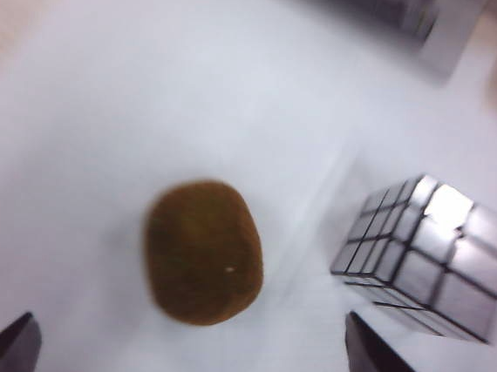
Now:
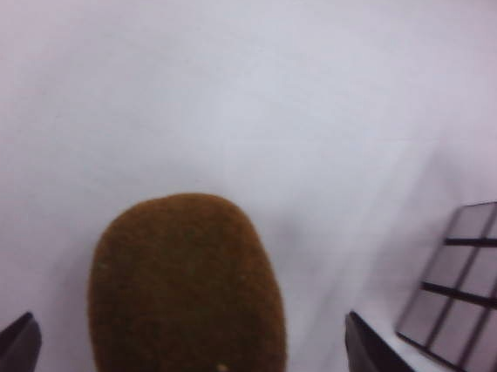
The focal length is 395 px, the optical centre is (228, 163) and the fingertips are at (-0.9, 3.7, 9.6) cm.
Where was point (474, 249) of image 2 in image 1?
[374, 215]
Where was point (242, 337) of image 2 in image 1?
[241, 253]
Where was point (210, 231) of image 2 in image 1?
[221, 198]
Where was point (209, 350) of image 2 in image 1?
[222, 259]
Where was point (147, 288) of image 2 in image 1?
[186, 228]
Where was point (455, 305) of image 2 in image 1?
[362, 245]
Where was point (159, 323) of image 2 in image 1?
[194, 246]
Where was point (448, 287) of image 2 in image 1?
[359, 238]
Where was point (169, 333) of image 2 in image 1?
[200, 251]
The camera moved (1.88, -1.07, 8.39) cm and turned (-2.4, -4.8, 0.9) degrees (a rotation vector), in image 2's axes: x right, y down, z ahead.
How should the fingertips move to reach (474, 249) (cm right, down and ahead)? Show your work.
In image 1: (374, 215)
Lens distortion: small
Corrected for the turn = (374, 215) rotated by (2.4, 4.8, -0.9) degrees = (413, 197)
Parallax in x = 413 - 474 = -61 px
Pixels from centre = 413 - 228 = 185 px
Depth = (focal length · move right - pixels from centre · move ahead) / parallax = (395 · 1.88 - 185 · 8.39) / (-61) = (742.6 - 1552.15) / (-61) = -809.55 / (-61) = 13.3 cm
Right of the camera = (x - centre x) · depth / focal length = (474 - 228) · 13.3 / 395 = 8.3 cm
Down from the camera = (y - centre y) · depth / focal length = (249 - 163) · 13.3 / 395 = 2.9 cm
From the fingertips = (right, down, depth) - fingertips = (8.3, 2.9, 13.3) - (-0.9, 3.7, 9.6) = (9.2, -0.8, 3.7) cm
Would the fingertips close on that exact spot? no
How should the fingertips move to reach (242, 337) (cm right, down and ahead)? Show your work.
In image 1: (241, 253)
Lens distortion: small
Corrected for the turn = (241, 253) rotated by (2.4, 4.8, -0.9) degrees = (275, 236)
Parallax in y = 236 - 337 = -101 px
Pixels from centre = 236 - 163 = 73 px
Depth = (focal length · move down - pixels from centre · move ahead) / parallax = (395 · (-1.07) - 73 · 8.39) / (-101) = (-422.65 - 612.47) / (-101) = -1035.12 / (-101) = 10.2 cm
Right of the camera = (x - centre x) · depth / focal length = (242 - 228) · 10.2 / 395 = 0.4 cm
Down from the camera = (y - centre y) · depth / focal length = (337 - 163) · 10.2 / 395 = 4.5 cm
From the fingertips = (right, down, depth) - fingertips = (0.4, 4.5, 10.2) - (-0.9, 3.7, 9.6) = (1.3, 0.8, 0.6) cm
Would the fingertips close on that exact spot? maybe
